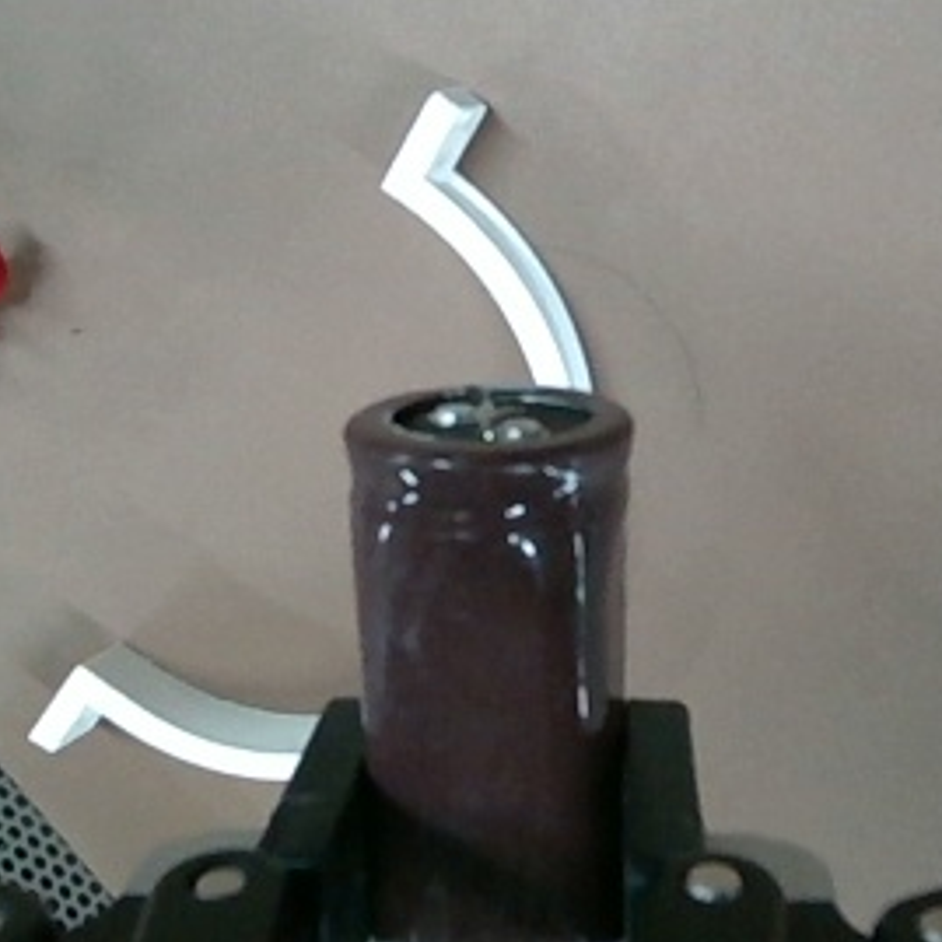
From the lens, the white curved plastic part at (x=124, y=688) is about 34.6 cm away.
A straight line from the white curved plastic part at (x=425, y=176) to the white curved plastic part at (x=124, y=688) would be 15.6 cm long.
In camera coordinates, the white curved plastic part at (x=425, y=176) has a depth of 30.6 cm.
